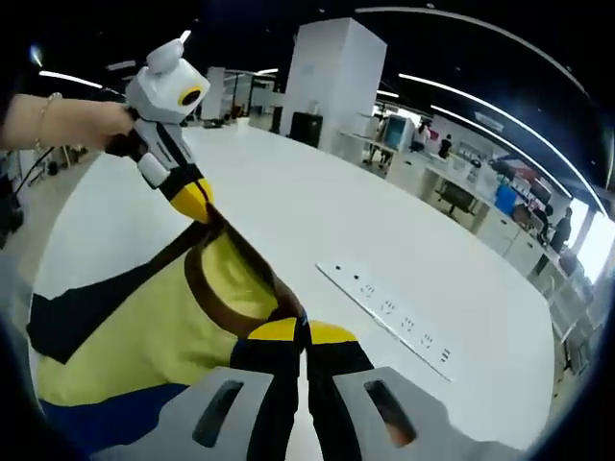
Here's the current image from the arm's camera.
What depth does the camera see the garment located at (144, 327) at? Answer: 14.6 cm
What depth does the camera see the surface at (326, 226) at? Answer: 42.6 cm
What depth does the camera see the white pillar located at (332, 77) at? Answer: 210.6 cm
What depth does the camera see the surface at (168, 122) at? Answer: 16.8 cm
